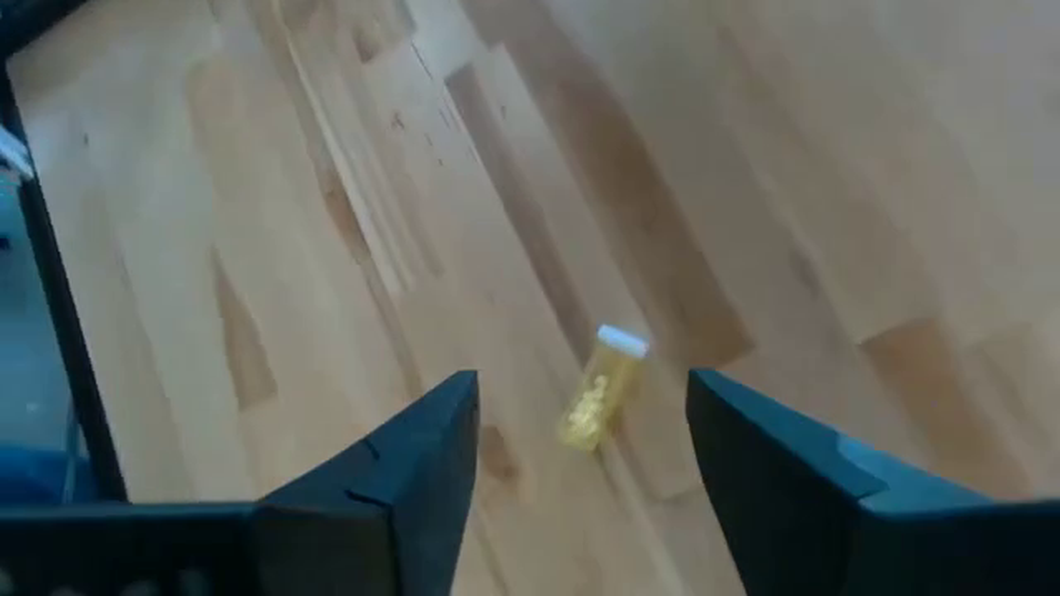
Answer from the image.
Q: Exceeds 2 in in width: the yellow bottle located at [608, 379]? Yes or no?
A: no
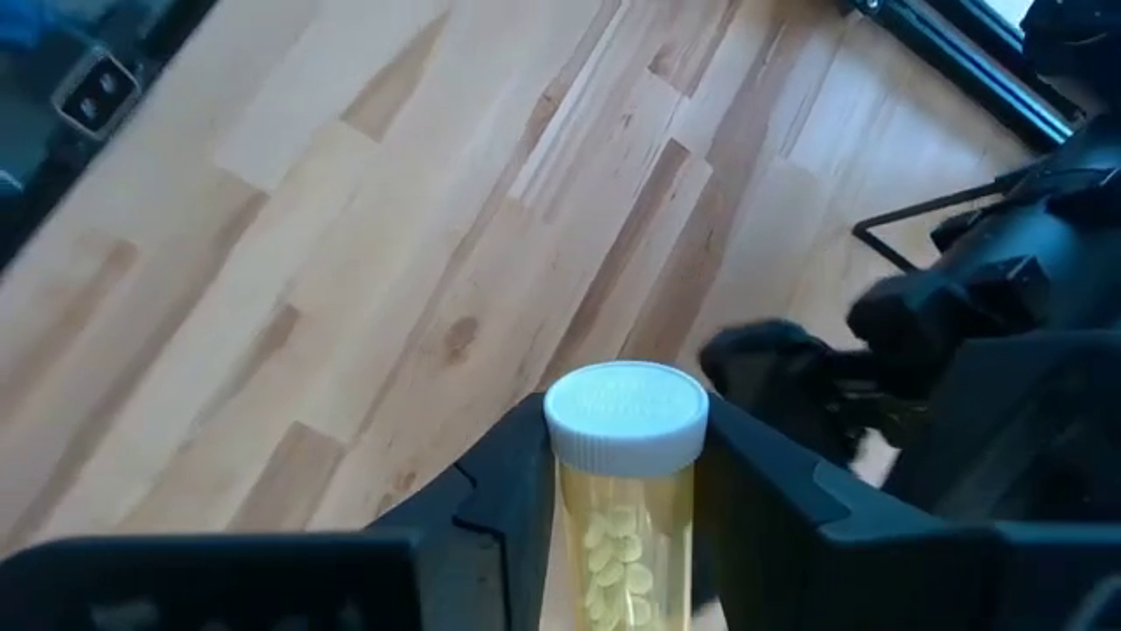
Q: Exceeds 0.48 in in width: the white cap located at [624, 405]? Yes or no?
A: yes
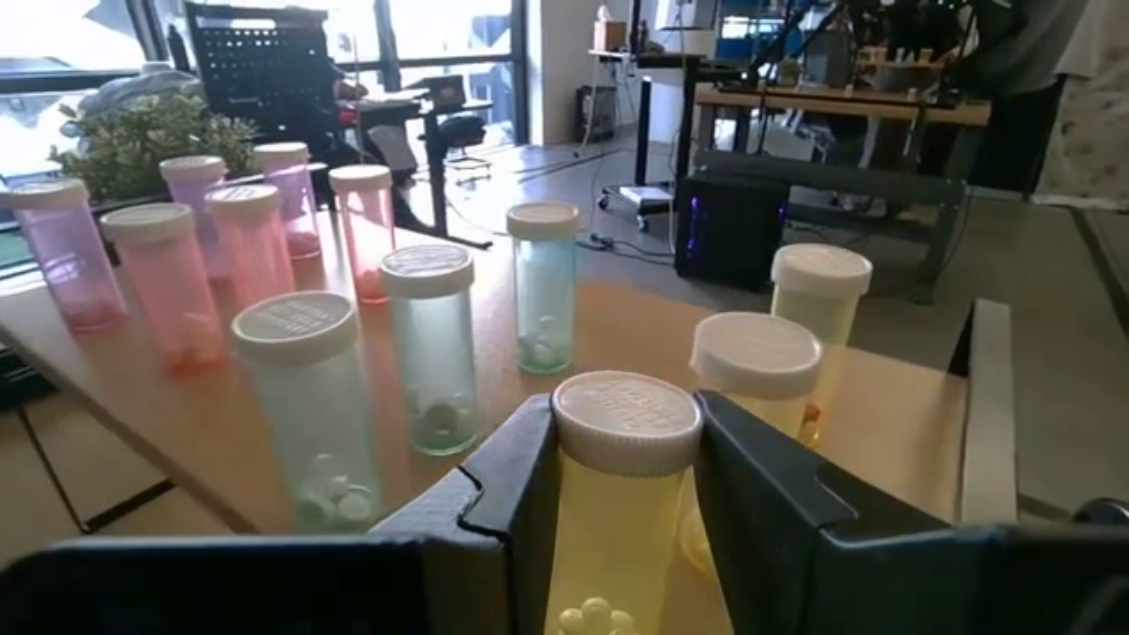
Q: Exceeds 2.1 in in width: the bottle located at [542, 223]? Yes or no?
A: no
